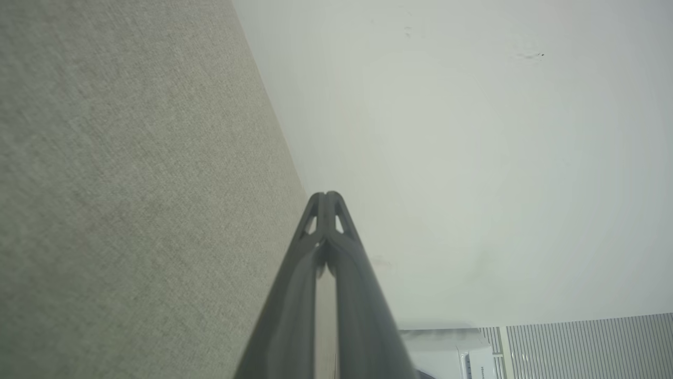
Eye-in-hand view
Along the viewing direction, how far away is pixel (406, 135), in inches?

25.1 inches

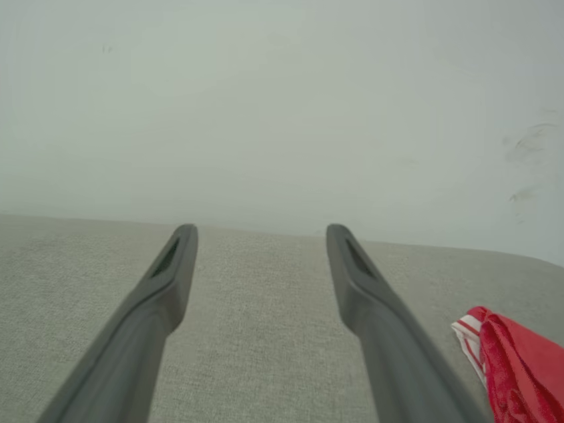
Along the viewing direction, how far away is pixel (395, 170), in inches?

23.8 inches

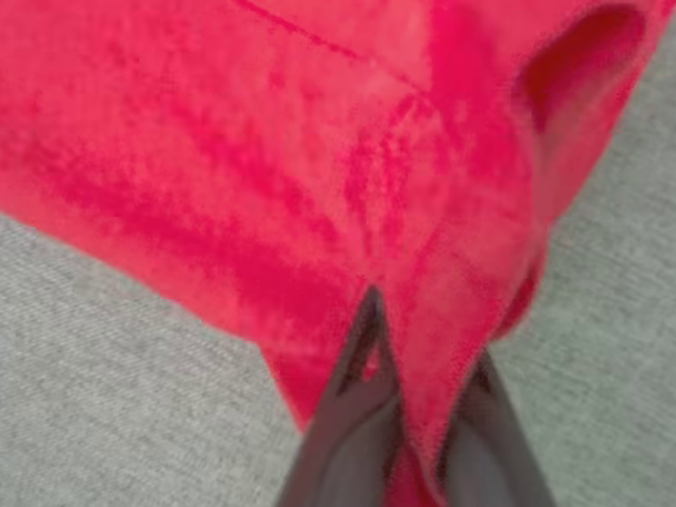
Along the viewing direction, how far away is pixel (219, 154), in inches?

5.1 inches

